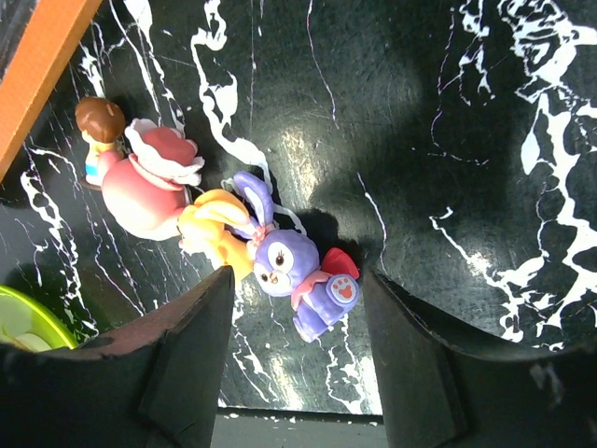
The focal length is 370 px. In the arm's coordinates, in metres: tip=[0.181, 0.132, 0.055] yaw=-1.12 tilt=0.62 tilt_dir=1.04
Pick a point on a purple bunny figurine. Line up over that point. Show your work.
Purple bunny figurine: at (286, 270)
Going straight down, the gripper lands at: (331, 236)
Offset right in the picture ≈ -0.012 m
Offset up in the picture ≈ -0.007 m
Picture right, in the arm's axes = (cos(yaw), sin(yaw)) = (cos(-1.12), sin(-1.12)) = (0.436, -0.900)
Picture up, in the arm's axes = (-sin(yaw), cos(yaw)) = (0.900, 0.436)
Move = offset right × picture right + offset up × picture up = -0.012 × (0.436, -0.900) + (-0.007) × (0.900, 0.436) = (-0.012, 0.008) m
Goal = tip + move = (0.181, 0.132) + (-0.012, 0.008) = (0.169, 0.140) m
Distance to move = √((-0.012)² + 0.008²) = 0.014 m
Already lined up (within 0.02 m)? 0.014 < 0.02, so yes
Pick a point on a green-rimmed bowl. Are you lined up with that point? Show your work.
Green-rimmed bowl: at (30, 327)
Going straight down, the gripper lands at: (331, 236)
Offset right in the picture ≈ -0.270 m
Offset up in the picture ≈ -0.119 m
Picture right, in the arm's axes = (cos(yaw), sin(yaw)) = (cos(-1.12), sin(-1.12)) = (0.436, -0.900)
Picture up, in the arm's axes = (-sin(yaw), cos(yaw)) = (0.900, 0.436)
Move = offset right × picture right + offset up × picture up = -0.270 × (0.436, -0.900) + (-0.119) × (0.900, 0.436) = (-0.225, 0.191) m
Goal = tip + move = (0.181, 0.132) + (-0.225, 0.191) = (-0.044, 0.323) m
Distance to move = √((-0.225)² + 0.191²) = 0.295 m
Lined up (within 0.02 m)? 0.295 ≥ 0.02, so no
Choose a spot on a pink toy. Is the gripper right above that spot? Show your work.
Pink toy: at (144, 186)
Going straight down, the gripper lands at: (331, 236)
Offset right in the picture ≈ -0.086 m
Offset up in the picture ≈ 0.027 m
Picture right, in the arm's axes = (cos(yaw), sin(yaw)) = (cos(-1.12), sin(-1.12)) = (0.436, -0.900)
Picture up, in the arm's axes = (-sin(yaw), cos(yaw)) = (0.900, 0.436)
Move = offset right × picture right + offset up × picture up = -0.086 × (0.436, -0.900) + 0.027 × (0.900, 0.436) = (-0.013, 0.089) m
Goal = tip + move = (0.181, 0.132) + (-0.013, 0.089) = (0.168, 0.221) m
Distance to move = √((-0.013)² + 0.089²) = 0.090 m
Lined up (within 0.02 m)? 0.090 ≥ 0.02, so no
